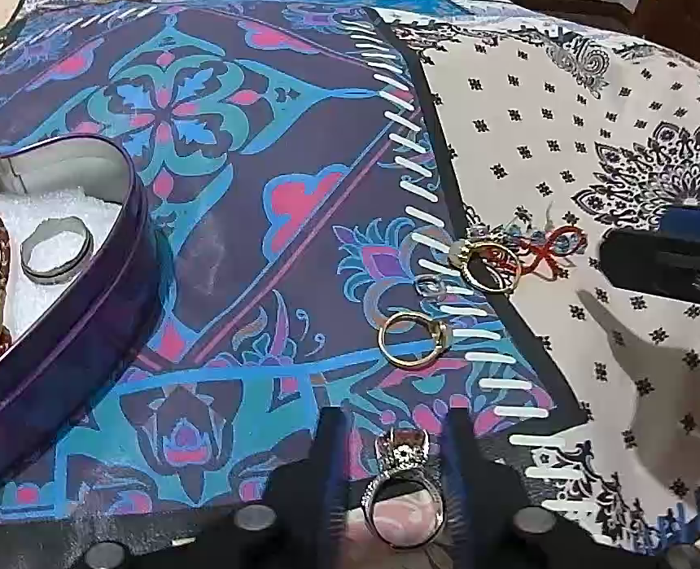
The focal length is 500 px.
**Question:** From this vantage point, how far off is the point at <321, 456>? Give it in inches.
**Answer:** Around 3.8 in.

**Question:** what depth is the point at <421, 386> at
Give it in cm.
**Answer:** About 13.8 cm from the camera.

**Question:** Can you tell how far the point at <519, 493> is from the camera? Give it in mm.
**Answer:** Somewhere near 84 mm.

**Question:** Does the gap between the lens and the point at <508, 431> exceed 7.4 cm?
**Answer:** yes

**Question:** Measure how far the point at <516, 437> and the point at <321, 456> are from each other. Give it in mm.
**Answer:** I get 58 mm.

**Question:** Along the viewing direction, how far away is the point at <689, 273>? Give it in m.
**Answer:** It's about 0.110 m away.

